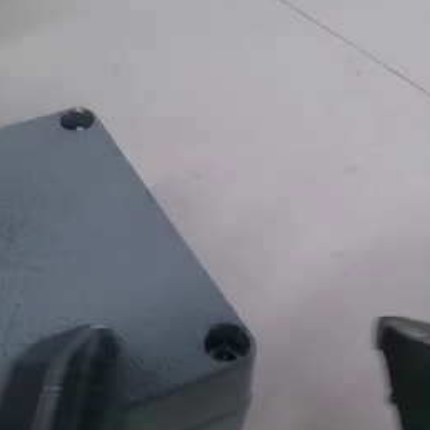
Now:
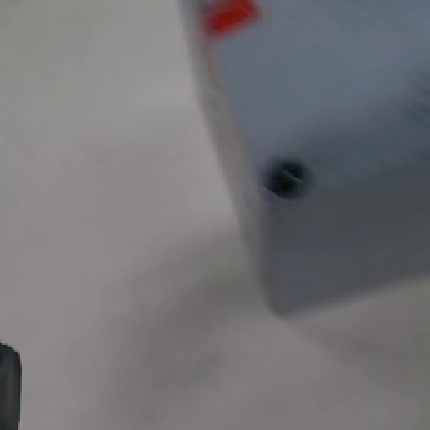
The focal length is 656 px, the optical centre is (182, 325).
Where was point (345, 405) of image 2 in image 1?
out of view
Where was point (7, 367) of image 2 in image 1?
on the gripper
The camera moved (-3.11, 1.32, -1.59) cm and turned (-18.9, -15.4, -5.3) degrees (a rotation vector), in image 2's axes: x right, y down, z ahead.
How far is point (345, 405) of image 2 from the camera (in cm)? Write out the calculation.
Same point in image 1: out of view, so can't triangulate
Depth by eye ≈ 13.9 cm
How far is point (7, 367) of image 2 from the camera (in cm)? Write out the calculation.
Same point in image 1: it moves with the camera, so can't triangulate
Depth by eye ≈ 9.1 cm
